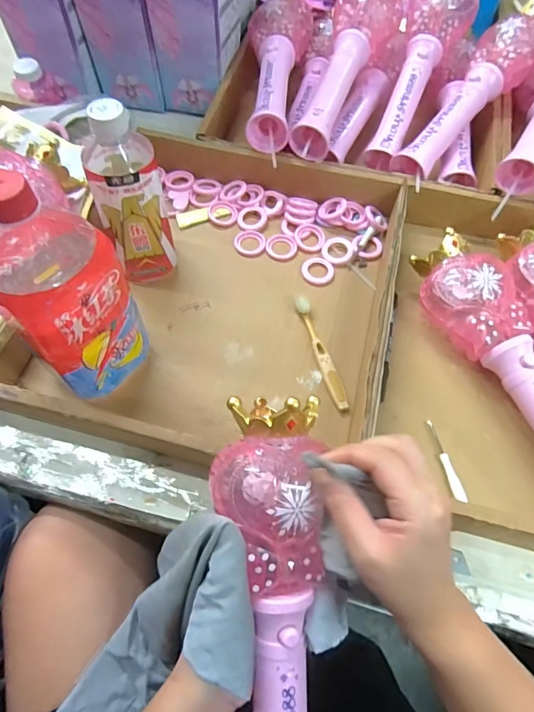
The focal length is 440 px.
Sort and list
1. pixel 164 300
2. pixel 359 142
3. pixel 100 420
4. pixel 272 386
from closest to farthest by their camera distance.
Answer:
pixel 100 420 < pixel 272 386 < pixel 164 300 < pixel 359 142

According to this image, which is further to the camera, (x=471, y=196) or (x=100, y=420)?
(x=471, y=196)

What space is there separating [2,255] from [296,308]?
279 mm

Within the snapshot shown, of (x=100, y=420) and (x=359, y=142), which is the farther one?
(x=359, y=142)

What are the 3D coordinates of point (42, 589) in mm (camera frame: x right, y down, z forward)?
(-196, 203, 380)

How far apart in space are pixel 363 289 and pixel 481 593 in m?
0.316

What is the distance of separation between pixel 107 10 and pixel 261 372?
493mm

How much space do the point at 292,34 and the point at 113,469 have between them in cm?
59.8

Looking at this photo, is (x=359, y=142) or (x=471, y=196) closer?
(x=471, y=196)

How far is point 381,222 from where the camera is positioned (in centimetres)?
54.1

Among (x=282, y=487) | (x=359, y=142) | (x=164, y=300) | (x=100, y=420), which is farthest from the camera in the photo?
(x=359, y=142)

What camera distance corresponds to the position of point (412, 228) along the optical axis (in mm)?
543

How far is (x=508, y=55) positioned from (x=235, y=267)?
441mm

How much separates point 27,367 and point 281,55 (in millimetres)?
499

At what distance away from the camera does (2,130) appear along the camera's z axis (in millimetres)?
537

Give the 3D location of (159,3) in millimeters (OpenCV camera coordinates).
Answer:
(-132, -432, 536)

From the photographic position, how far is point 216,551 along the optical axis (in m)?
0.277

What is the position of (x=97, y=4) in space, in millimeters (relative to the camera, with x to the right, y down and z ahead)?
(-208, -431, 536)

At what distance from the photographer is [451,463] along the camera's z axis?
0.406 m

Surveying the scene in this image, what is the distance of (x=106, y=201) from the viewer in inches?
15.79

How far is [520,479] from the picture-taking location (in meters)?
0.398

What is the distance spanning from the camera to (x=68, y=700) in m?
0.344

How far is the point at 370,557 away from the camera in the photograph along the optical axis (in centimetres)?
25.5
